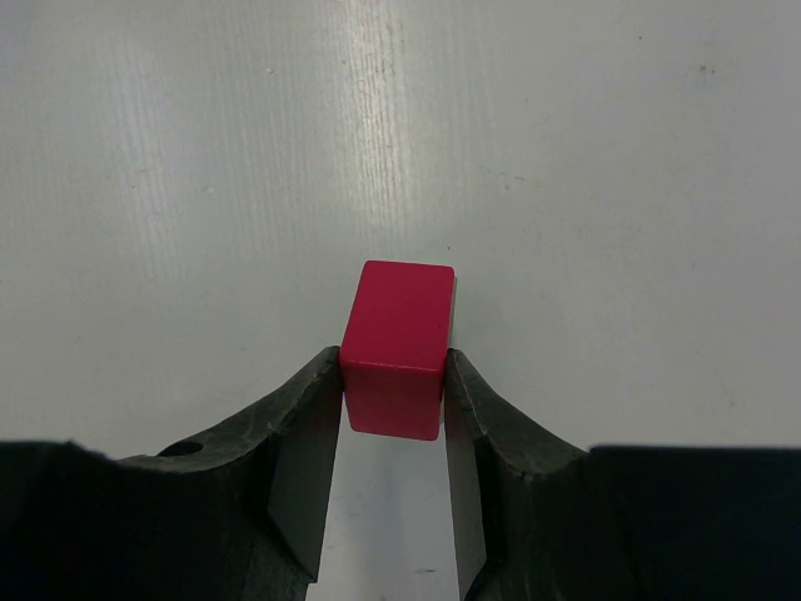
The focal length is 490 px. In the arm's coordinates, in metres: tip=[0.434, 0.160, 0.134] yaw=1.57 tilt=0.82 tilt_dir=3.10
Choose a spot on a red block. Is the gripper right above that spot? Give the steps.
Red block: at (393, 351)
Going straight down, the gripper lands at: (392, 359)
Offset right in the picture: about 0.001 m
Offset up in the picture: about 0.004 m
Picture right, in the arm's axes = (cos(yaw), sin(yaw)) = (cos(1.57), sin(1.57)) = (0.001, 1.000)
Picture up, in the arm's axes = (-sin(yaw), cos(yaw)) = (-1.000, 0.001)
Move = offset right * picture right + offset up * picture up = 0.001 * (0.001, 1.000) + 0.004 * (-1.000, 0.001) = (-0.004, 0.001) m
Goal = tip + move = (0.434, 0.160) + (-0.004, 0.001) = (0.430, 0.161) m
Length of the move = sqrt((-0.004)^2 + 0.001^2) = 0.004 m
Lined up (within 0.02 m)? 0.004 < 0.02, so yes
